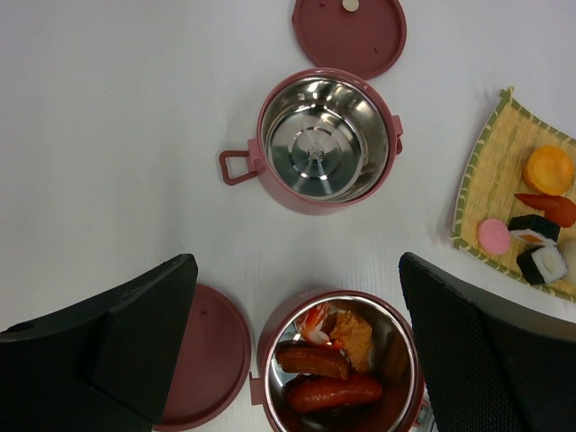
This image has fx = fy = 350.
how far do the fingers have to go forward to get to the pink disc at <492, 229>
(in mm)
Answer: 181
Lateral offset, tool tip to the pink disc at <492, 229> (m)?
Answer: right by 0.239
